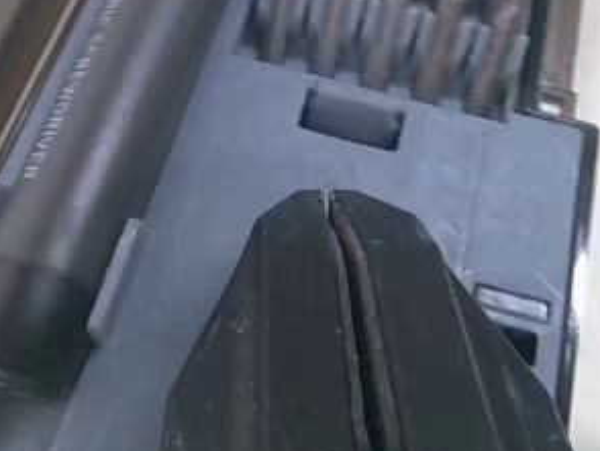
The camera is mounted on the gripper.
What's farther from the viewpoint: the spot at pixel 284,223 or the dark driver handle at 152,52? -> dark driver handle at 152,52
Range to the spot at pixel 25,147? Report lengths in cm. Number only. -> 9.8
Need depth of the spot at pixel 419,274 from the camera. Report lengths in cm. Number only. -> 7.3
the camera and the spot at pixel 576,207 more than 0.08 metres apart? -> yes
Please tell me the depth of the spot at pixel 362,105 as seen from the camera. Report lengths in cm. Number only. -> 11.8
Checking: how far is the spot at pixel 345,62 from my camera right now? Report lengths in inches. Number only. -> 4.8
